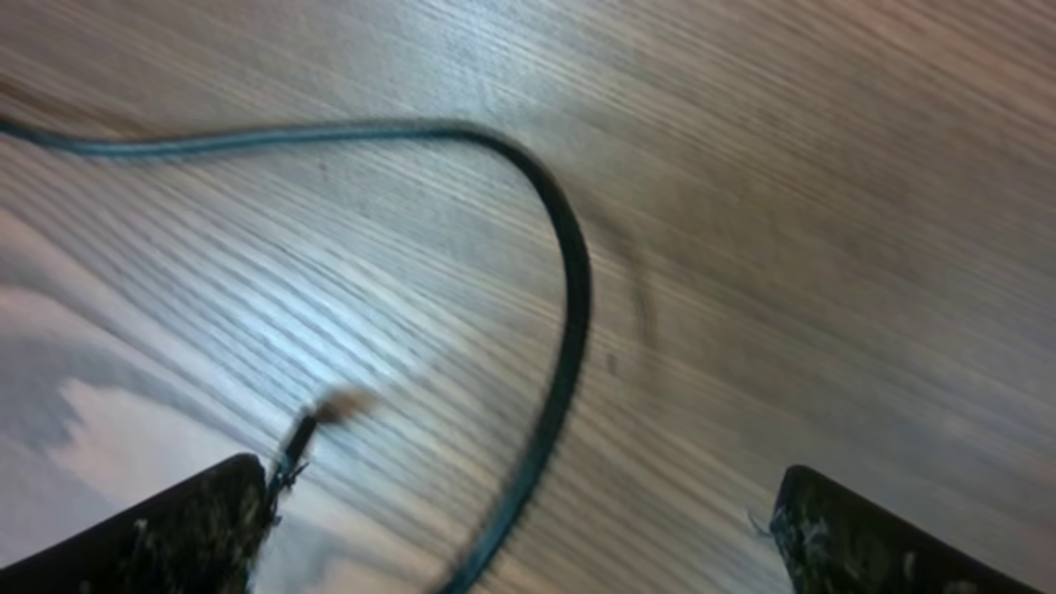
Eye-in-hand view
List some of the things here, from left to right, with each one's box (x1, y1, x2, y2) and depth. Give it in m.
- black cable: [0, 117, 592, 594], 0.191 m
- small black brush: [266, 389, 366, 513], 0.197 m

